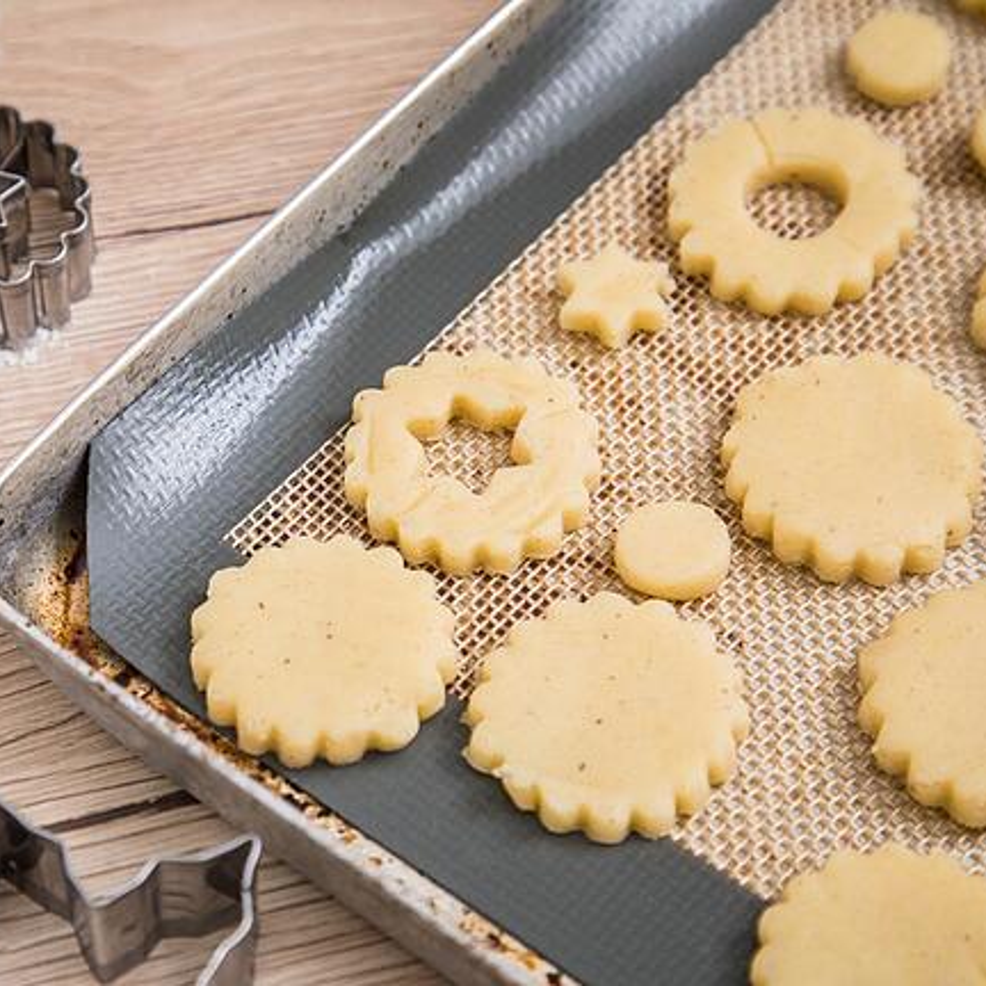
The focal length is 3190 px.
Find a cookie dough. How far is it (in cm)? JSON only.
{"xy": [608, 717], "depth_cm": 52.9}
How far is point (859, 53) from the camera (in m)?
0.619
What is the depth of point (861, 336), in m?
0.583
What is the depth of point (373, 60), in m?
0.653
